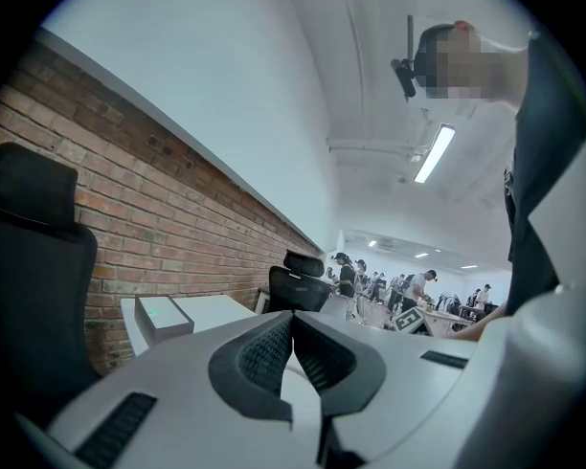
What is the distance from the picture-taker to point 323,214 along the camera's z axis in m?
2.376

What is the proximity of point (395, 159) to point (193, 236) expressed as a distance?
2.972 m

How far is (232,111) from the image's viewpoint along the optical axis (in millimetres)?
535

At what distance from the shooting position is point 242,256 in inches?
40.69

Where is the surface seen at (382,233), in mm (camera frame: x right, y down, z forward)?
(2068, -42, 3043)

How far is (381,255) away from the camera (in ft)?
14.175

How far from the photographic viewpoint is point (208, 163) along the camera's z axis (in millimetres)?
642

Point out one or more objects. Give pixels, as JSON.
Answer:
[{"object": "box", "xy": [162, 318]}]

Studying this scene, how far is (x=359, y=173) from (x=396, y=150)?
1.224 m

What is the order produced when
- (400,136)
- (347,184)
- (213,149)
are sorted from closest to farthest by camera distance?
(213,149) < (400,136) < (347,184)

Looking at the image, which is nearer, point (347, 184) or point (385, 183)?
point (385, 183)

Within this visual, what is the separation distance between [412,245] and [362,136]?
8.910 feet

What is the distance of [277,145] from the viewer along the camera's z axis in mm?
911

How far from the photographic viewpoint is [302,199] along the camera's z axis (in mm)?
1480

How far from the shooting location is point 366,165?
8.154 feet

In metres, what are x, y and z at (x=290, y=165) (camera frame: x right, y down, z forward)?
(-0.019, -0.575, 1.131)

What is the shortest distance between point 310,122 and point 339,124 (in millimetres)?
954

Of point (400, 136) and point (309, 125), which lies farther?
point (400, 136)
